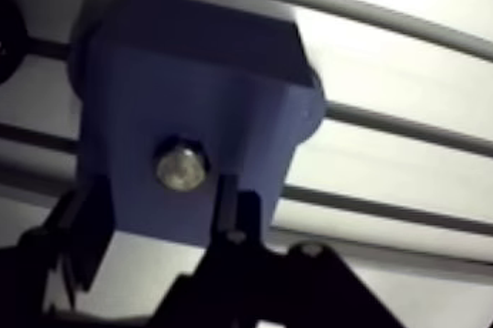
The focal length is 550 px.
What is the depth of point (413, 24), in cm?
24.7
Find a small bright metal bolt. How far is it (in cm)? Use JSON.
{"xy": [181, 163], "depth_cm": 18.2}
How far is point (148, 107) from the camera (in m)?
0.177
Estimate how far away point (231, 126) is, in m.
0.181
